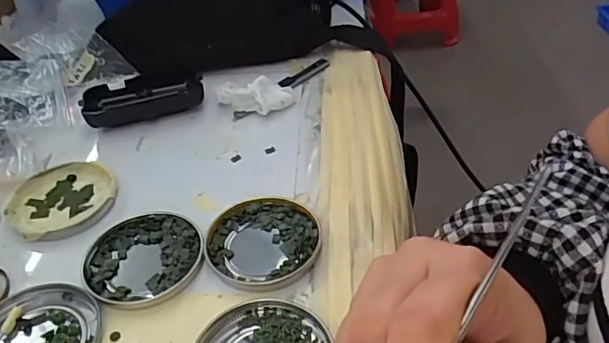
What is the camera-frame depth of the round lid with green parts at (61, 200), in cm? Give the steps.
Opposite edges: (5, 219), (116, 177)
Actual size across the line of sight ~ 9.3 cm
Size in the image = sqrt((116 - 5)**2 + (219 - 177)**2) = 119 px
Focal length ~ 510 px
Distance = focal length * actual size / size in the image = 510 * 9.3 / 119 = 39.9 cm
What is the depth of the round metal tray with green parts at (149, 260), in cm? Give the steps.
Opposite edges: (83, 260), (203, 260)
Actual size across the line of sight ~ 8.2 cm
Size in the image = 203 - 83 = 120 px
Distance = focal length * actual size / size in the image = 510 * 8.2 / 120 = 34.9 cm
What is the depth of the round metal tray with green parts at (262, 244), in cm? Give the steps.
Opposite edges: (205, 244), (321, 244)
Actual size across the line of sight ~ 8.0 cm
Size in the image = 321 - 205 = 116 px
Distance = focal length * actual size / size in the image = 510 * 8.0 / 116 = 35.2 cm
